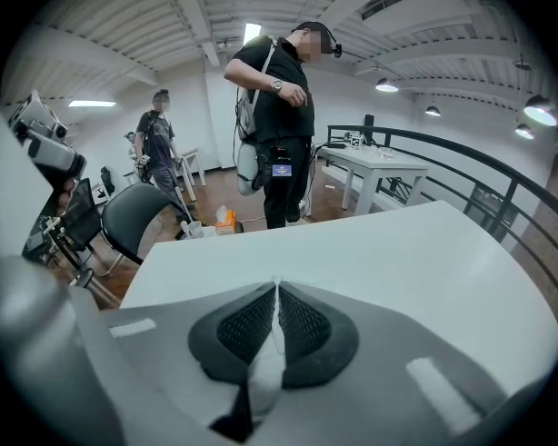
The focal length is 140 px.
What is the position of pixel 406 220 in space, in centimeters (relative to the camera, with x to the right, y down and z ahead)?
(19.3, -0.2, 16.2)

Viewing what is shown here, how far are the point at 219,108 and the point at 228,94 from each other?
0.401 metres

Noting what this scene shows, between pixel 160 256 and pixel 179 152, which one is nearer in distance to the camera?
pixel 160 256

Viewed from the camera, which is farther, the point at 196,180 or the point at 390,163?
the point at 196,180

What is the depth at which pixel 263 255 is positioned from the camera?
149 mm

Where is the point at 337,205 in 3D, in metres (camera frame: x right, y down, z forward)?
(0.705, -0.204, 1.559)

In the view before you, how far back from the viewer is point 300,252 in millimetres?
147

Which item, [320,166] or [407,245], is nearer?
[407,245]

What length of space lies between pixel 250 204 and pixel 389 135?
1917 mm

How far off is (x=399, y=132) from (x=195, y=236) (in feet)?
6.626

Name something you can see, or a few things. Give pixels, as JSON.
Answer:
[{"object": "white tissue", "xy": [264, 373]}]

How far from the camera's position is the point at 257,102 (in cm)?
53.8

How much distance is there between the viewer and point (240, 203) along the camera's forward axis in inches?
71.46

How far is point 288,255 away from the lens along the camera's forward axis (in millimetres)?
146

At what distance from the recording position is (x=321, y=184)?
2083 millimetres

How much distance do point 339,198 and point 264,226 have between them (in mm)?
1061

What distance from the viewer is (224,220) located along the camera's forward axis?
65.4 cm

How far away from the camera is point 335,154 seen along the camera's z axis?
0.667 m
